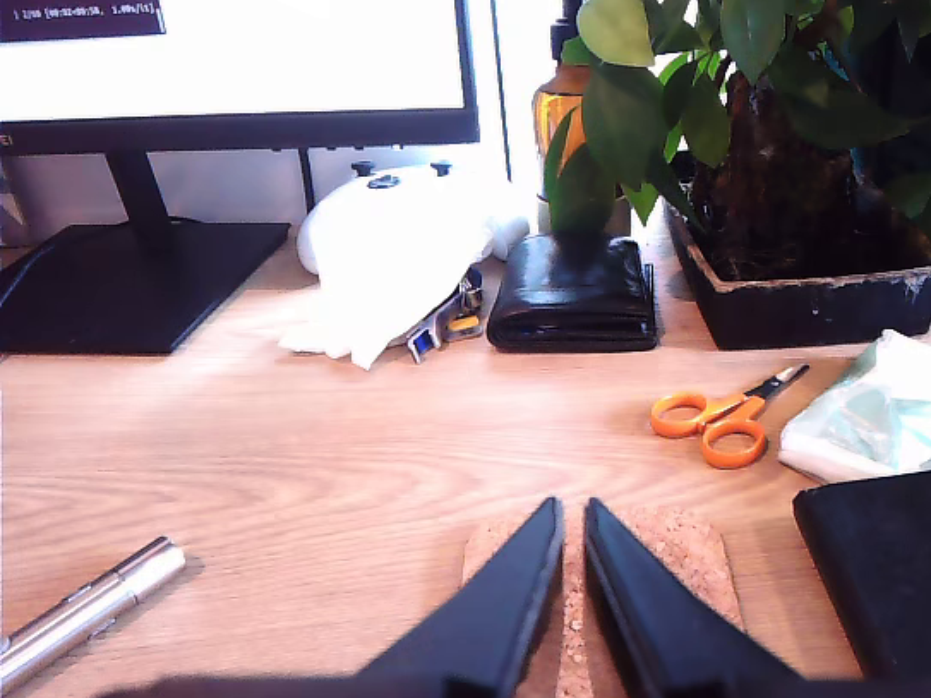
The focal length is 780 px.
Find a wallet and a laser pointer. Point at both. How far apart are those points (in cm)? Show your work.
Wallet: pixel (575, 294), depth ≈ 43.3 cm
Laser pointer: pixel (86, 613), depth ≈ 27.5 cm
Offset across the image ≈ 21.5 cm
Depth offset = 43.3 − 27.5 = 15.8 cm
Straight-line distance = √(offset across the image² + depth offset²) = √(21.5² + 15.8²) = 26.7 cm
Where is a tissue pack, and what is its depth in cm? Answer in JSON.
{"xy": [892, 410], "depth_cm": 32.7}
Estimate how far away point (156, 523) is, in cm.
33.1
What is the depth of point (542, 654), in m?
0.102
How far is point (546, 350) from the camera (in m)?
0.427
